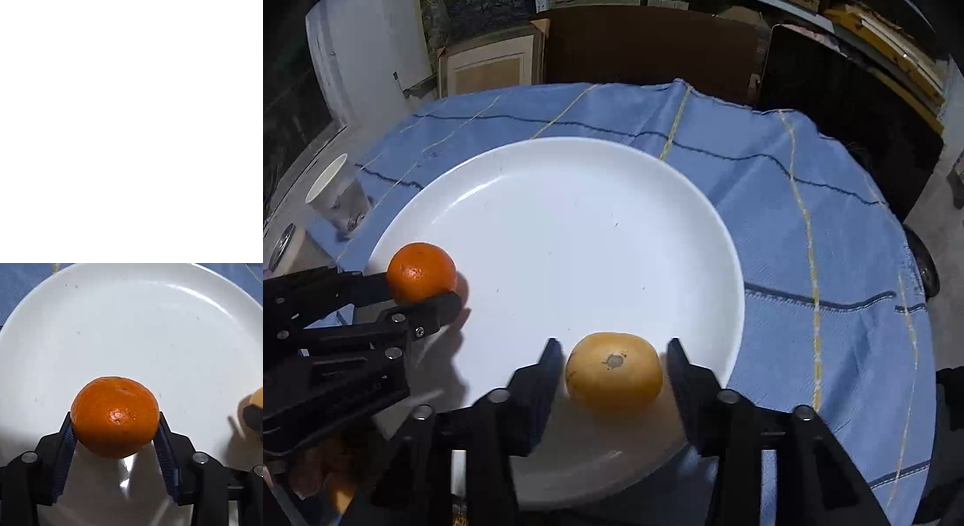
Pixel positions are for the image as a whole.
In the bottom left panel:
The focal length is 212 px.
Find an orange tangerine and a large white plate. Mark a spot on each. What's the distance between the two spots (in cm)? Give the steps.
Orange tangerine: at (115, 416), depth: about 8.8 cm
Large white plate: at (152, 318), depth: about 18.7 cm
Gap in the image plane: about 7.3 cm
Depth gap = 18.7 - 8.8 = 9.9 cm
Straight-line distance = sqrt(gap in the image plane^2 + depth gap^2) = sqrt(7.3^2 + 9.9^2) = 12.3 cm
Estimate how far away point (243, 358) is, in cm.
17.6
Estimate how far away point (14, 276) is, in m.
0.21
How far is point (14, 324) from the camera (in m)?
0.14
